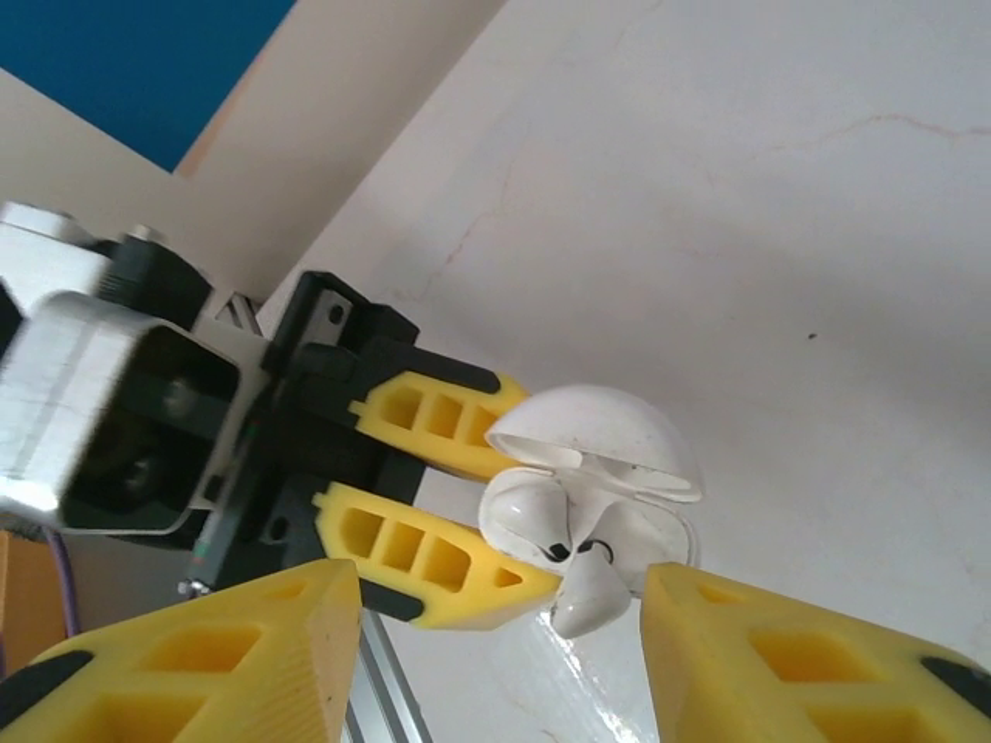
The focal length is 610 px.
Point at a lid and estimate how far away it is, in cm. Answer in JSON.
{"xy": [604, 437], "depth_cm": 11.9}
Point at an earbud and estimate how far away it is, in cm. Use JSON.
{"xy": [593, 595], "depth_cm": 11.2}
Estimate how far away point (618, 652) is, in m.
0.292
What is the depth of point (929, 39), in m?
0.316
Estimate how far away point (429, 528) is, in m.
0.146
